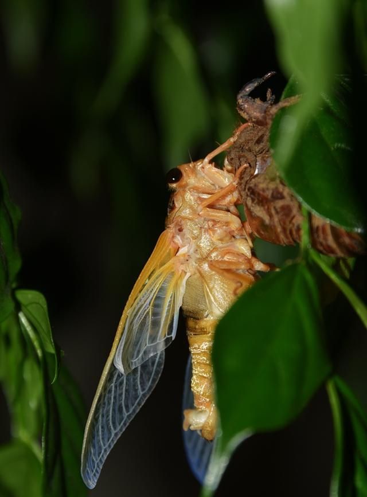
farther target (the spot at [161, 253], the out-of-focus leaf at [268, 358]) ... spot at [161, 253]
the spot at [161, 253] / the out-of-focus leaf at [268, 358] distance (m) ... 0.06
Euclidean the spot at [209, 309]–the spot at [314, 183] (m) ... 0.06
shallower of the spot at [325, 129] and the spot at [209, 309] ... spot at [325, 129]
